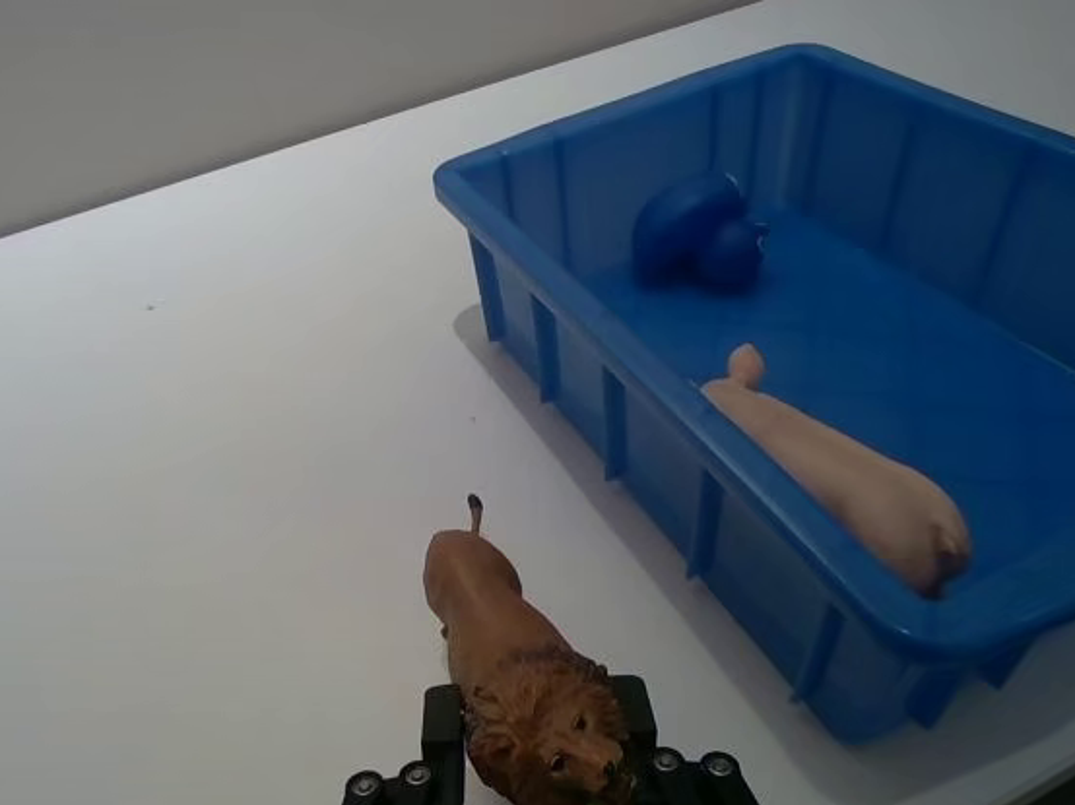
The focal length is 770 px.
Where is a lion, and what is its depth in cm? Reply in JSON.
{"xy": [521, 668], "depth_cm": 15.9}
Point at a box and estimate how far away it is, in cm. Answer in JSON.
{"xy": [649, 447], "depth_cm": 21.7}
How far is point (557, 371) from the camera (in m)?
0.260
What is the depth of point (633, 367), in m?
0.182
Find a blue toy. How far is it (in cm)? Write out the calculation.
Pixel: (697, 229)
Endpoints: (633, 234), (765, 234)
Size in pixels = 765 - 633 = 132 px
Physical size: about 5.1 cm
Depth = focal length * physical size / size in pixels = 770 * 5.1 / 132 = 29.7 cm
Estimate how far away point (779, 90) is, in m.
0.315
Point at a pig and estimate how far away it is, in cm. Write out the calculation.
Pixel: (841, 476)
Endpoints: (727, 366), (962, 569)
Size in pixels = sqrt((962 - 727)^2 + (569 - 366)^2) = 311 px
Physical size: about 7.9 cm
Depth = focal length * physical size / size in pixels = 770 * 7.9 / 311 = 19.6 cm
